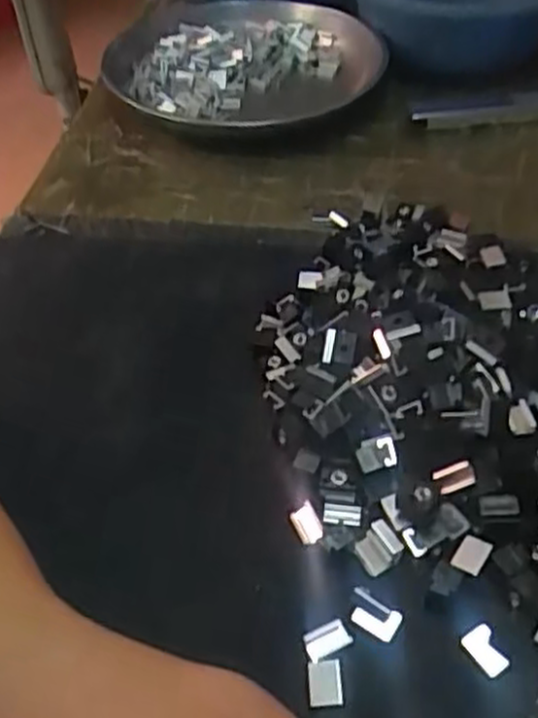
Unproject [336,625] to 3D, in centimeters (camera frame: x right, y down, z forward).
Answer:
(2.6, 10.2, 30.1)

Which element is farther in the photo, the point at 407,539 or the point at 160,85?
the point at 160,85

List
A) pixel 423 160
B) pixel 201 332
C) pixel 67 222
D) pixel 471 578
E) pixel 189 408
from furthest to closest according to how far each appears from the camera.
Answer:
pixel 423 160 → pixel 67 222 → pixel 201 332 → pixel 189 408 → pixel 471 578

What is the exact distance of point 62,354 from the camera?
416 millimetres

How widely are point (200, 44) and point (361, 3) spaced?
0.14 meters

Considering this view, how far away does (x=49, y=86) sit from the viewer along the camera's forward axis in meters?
1.18

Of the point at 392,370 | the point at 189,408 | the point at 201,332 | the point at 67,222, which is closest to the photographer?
the point at 392,370

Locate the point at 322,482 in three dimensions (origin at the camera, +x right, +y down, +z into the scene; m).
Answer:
(0.024, 0.054, 0.342)

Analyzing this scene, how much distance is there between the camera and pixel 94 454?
0.37 m

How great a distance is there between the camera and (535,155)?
547 mm

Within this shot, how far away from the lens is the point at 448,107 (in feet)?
1.92

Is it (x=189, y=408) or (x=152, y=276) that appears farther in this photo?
(x=152, y=276)

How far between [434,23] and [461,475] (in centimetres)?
42.3

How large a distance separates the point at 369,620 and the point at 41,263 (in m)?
0.30

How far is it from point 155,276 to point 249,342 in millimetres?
88

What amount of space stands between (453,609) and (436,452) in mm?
64

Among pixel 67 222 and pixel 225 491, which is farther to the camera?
pixel 67 222

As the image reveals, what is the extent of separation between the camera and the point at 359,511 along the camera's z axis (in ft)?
1.10

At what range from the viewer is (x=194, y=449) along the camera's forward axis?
36.5 cm

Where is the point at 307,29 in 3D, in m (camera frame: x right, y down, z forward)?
(0.035, -0.298, 0.688)

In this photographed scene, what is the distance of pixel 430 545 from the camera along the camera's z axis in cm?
31.5

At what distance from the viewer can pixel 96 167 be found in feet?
1.86

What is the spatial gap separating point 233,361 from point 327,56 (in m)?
0.39
